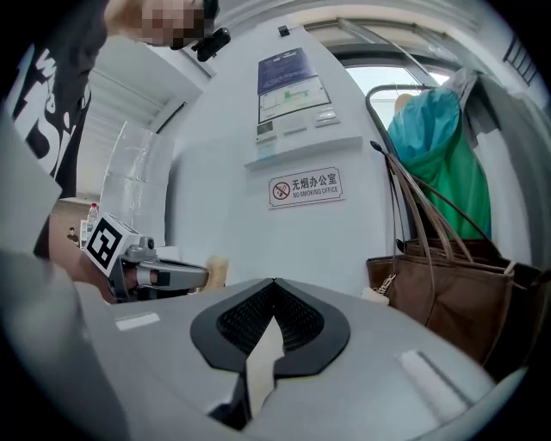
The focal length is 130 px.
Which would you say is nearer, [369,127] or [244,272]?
[369,127]

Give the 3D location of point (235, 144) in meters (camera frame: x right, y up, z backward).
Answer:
(-0.189, 0.334, -0.538)

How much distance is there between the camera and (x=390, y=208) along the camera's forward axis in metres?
0.285

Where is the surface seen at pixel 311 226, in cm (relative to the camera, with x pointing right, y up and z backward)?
(10.7, -3.1, -39.4)

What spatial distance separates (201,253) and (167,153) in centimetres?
65.6

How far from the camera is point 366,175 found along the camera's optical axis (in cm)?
33.7

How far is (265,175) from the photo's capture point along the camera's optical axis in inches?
18.79

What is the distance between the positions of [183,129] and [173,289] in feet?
3.924

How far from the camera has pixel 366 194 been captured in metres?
0.336

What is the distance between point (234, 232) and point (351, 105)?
64.0cm

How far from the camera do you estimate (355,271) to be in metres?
0.327

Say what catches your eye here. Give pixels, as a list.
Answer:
- pale beige strip (263, 362)

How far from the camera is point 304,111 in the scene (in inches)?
15.40

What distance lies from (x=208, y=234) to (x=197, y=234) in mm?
85

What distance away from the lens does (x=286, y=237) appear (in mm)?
421

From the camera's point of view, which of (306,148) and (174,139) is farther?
(174,139)

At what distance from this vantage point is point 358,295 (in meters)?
0.312

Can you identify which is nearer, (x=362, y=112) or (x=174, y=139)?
(x=362, y=112)
